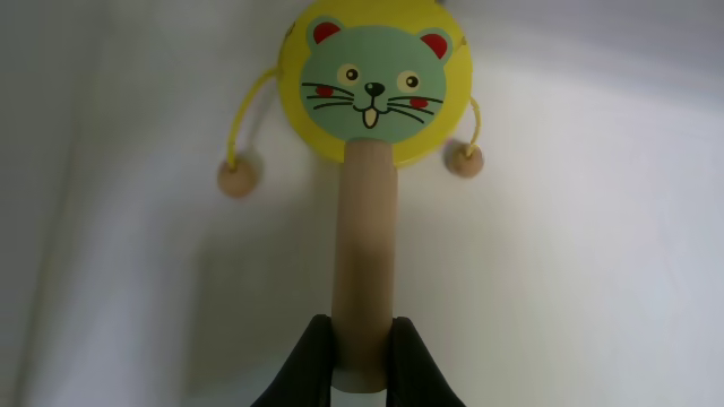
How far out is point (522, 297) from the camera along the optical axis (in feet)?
0.474

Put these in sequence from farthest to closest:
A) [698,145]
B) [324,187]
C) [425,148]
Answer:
[698,145] > [324,187] > [425,148]

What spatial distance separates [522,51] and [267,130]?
11.6 centimetres

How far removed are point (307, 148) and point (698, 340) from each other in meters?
0.188

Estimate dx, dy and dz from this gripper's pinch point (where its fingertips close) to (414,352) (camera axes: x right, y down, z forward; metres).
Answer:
(0.011, 0.001, -0.020)

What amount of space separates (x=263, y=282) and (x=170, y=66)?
0.259 feet

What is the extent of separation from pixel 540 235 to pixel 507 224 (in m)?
0.016

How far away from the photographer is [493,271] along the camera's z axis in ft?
0.469

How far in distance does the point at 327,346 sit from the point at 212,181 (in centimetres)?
6.9

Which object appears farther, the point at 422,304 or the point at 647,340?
the point at 647,340

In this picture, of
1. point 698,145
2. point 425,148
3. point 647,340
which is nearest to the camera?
point 425,148

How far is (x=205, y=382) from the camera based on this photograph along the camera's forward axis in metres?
0.114

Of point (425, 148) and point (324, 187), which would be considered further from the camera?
point (324, 187)

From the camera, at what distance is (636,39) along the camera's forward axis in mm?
182

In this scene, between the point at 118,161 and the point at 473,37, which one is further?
the point at 473,37

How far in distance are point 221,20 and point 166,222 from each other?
0.073 meters

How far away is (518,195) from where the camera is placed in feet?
0.495

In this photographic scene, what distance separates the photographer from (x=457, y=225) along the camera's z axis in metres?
0.142

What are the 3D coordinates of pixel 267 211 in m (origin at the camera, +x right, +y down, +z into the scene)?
(-0.032, 0.002, 0.127)

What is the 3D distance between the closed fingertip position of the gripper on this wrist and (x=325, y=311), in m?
0.031

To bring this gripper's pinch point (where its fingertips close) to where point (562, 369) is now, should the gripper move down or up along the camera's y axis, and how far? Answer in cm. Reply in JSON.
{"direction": "down", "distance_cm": 3.3}

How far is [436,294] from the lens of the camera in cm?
13.6

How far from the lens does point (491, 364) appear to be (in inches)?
5.41

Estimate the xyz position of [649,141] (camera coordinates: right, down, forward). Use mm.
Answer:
(137, -31, 173)

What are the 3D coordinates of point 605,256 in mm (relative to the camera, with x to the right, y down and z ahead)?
(105, 21, 157)

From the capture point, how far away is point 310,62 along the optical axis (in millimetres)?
110

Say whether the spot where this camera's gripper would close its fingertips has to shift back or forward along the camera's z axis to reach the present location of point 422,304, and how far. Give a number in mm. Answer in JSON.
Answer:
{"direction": "forward", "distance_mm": 35}
